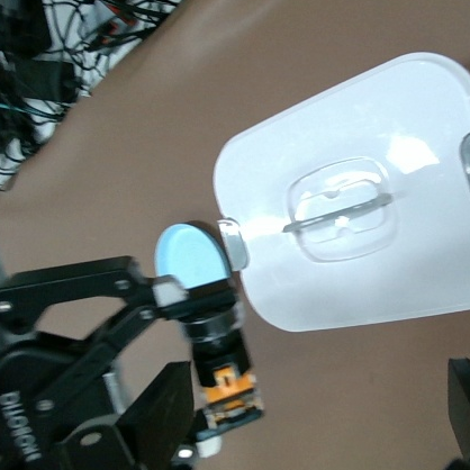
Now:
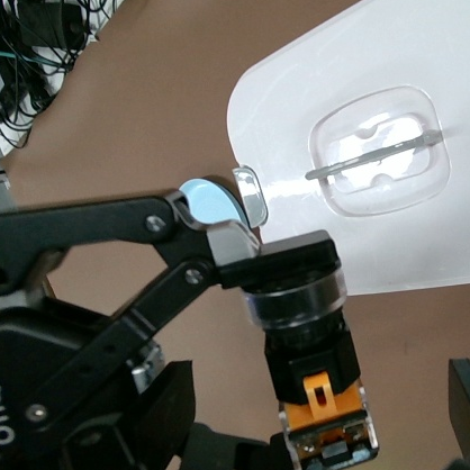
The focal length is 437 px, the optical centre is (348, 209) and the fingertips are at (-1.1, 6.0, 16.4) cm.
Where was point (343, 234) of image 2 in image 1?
[313, 277]
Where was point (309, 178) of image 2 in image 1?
[286, 230]
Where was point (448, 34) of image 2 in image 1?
[394, 121]
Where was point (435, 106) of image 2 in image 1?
[386, 174]
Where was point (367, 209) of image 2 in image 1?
[333, 256]
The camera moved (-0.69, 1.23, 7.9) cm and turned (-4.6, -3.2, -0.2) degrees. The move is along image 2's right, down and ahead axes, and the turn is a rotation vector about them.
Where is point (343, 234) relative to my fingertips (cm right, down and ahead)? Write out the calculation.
In image 1: (313, 277)
Lens distortion: small
Corrected for the turn = (313, 277) rotated by (4.6, 3.2, 0.2) degrees = (338, 241)
Disparity in y = 241 - 234 = 7 px, too small to triangulate
Depth by eye ≈ 40.1 cm
Right of the camera = (x - centre x) × depth / focal length = (343 - 348) × 40.1 / 437 = -0.5 cm
Down from the camera = (y - centre y) × depth / focal length = (234 - 209) × 40.1 / 437 = 2.3 cm
Offset = (right, down, depth) - fingertips = (-0.5, 2.3, 40.1) - (-1.1, 6.0, 16.4) = (0.6, -3.7, 23.7) cm
Would closing now pinch that exact spot? no
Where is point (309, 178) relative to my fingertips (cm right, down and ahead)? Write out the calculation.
In image 1: (286, 230)
Lens distortion: small
Corrected for the turn = (286, 230) rotated by (4.6, 3.2, 0.2) degrees = (311, 195)
Disparity in y = 195 - 178 = 17 px
Pixels from centre = 195 - 209 = -14 px
Depth = (focal length × move down - pixels from centre × move ahead) / disparity = (437 × 1.23 - (-14) × 7.9) / 17 = (537.51 - (-110.6)) / 17 = 648.11 / 17 = 38.1 cm
Right of the camera = (x - centre x) × depth / focal length = (309 - 348) × 38.1 / 437 = -3.4 cm
Down from the camera = (y - centre y) × depth / focal length = (178 - 209) × 38.1 / 437 = -2.7 cm
Offset = (right, down, depth) - fingertips = (-3.4, -2.7, 38.1) - (-1.1, 6.0, 16.4) = (-2.3, -8.7, 21.7) cm
Would closing now pinch that exact spot? no
